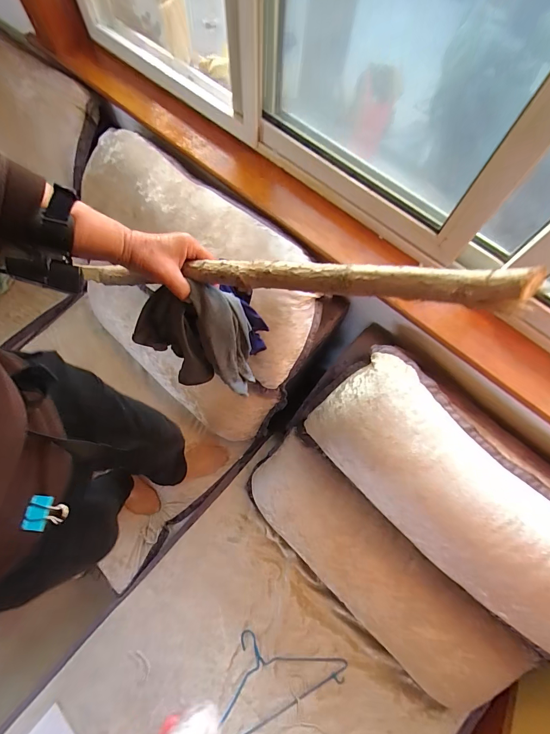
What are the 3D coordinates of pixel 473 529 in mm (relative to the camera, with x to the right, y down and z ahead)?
(370, 303, 620)

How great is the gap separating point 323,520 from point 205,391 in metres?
0.457

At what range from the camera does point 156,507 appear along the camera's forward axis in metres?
1.133

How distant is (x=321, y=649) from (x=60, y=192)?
116.8cm

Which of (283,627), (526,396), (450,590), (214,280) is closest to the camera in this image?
(214,280)

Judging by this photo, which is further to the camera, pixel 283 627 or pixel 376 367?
pixel 283 627

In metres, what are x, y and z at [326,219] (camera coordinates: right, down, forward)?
(0.121, -0.348, 0.785)

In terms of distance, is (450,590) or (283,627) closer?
(450,590)

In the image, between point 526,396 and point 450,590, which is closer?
point 526,396

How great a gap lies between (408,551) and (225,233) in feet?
2.896

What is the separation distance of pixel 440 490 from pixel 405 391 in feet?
0.645

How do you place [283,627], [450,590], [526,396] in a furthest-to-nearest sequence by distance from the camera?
[283,627] > [450,590] > [526,396]

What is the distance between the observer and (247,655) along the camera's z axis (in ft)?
2.954

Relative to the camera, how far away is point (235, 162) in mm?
864

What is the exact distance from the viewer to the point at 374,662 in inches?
35.64

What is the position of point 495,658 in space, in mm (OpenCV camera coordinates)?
(500, 659, 751)

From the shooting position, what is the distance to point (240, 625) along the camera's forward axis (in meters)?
0.920

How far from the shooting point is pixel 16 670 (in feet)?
3.917

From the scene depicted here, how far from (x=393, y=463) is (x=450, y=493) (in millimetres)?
112

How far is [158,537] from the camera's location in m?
1.043

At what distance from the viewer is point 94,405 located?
549mm

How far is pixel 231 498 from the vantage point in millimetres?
1039

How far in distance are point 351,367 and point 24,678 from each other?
1585 mm
